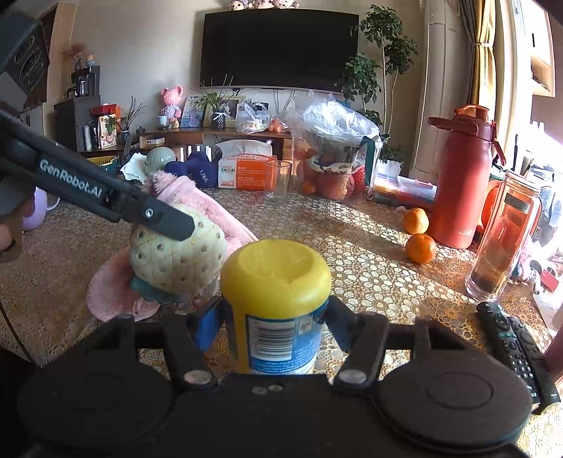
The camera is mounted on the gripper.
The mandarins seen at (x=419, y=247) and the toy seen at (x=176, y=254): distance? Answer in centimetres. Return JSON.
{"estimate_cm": 33.4}

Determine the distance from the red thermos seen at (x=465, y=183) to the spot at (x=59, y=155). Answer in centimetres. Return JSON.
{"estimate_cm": 51.1}

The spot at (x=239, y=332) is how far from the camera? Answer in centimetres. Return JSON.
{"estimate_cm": 12.1}

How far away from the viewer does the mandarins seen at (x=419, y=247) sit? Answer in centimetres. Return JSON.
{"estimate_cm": 34.8}

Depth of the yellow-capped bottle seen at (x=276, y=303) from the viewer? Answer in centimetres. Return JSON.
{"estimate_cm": 10.8}

